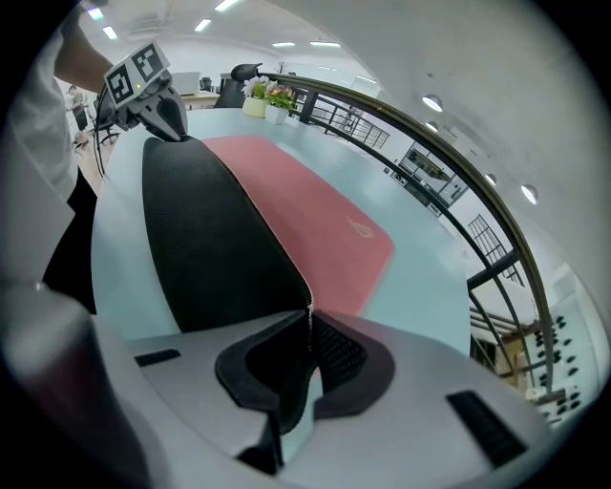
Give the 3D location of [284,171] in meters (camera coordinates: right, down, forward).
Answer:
(-0.049, -0.130, 0.252)

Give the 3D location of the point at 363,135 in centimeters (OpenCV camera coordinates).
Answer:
(183.2, -363.1, 412.1)

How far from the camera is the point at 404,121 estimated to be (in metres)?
0.448

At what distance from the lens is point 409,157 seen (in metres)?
4.788

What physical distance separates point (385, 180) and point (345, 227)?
0.390 m

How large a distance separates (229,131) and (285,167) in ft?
0.827

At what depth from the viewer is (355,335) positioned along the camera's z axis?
6.5 centimetres

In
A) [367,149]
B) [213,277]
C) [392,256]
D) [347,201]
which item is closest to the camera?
[213,277]

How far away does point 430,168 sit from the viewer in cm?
446.9

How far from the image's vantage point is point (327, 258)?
6.57 inches

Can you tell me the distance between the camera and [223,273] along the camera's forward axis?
0.399 feet

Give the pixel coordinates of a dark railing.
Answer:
(449, 162)

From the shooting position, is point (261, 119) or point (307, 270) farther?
point (261, 119)

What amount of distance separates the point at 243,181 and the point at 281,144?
0.743ft

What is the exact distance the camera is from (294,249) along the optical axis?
6.24 inches

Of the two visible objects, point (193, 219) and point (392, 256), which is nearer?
point (193, 219)

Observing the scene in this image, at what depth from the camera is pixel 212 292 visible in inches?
4.48

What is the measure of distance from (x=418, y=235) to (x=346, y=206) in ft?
0.716
